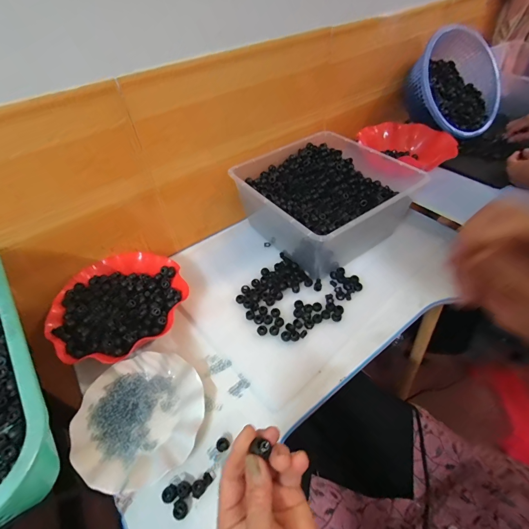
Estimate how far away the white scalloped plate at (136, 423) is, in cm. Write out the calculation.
Endpoints: (139, 352), (138, 490)
Actual size ≈ 20.1 cm
Apparent size = √((139 − 138)² + (490 − 352)²) = 138 px
Focal length ≈ 300 px
Distance from the camera = focal length × actual size ÷ apparent size = 300 × 20.1 ÷ 138 = 43.7 cm
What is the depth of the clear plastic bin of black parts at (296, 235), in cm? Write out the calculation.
Endpoints: (273, 245), (421, 170)
Actual size ≈ 36.4 cm
Apparent size = √((421 − 273)² + (245 − 170)²) = 166 px
Distance from the camera = focal length × actual size ÷ apparent size = 300 × 36.4 ÷ 166 = 65.8 cm
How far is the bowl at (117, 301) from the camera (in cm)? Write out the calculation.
Endpoints: (52, 344), (180, 267)
Actual size ≈ 26.9 cm
Apparent size = √((180 − 52)² + (344 − 267)²) = 149 px
Distance from the camera = focal length × actual size ÷ apparent size = 300 × 26.9 ÷ 149 = 54.2 cm
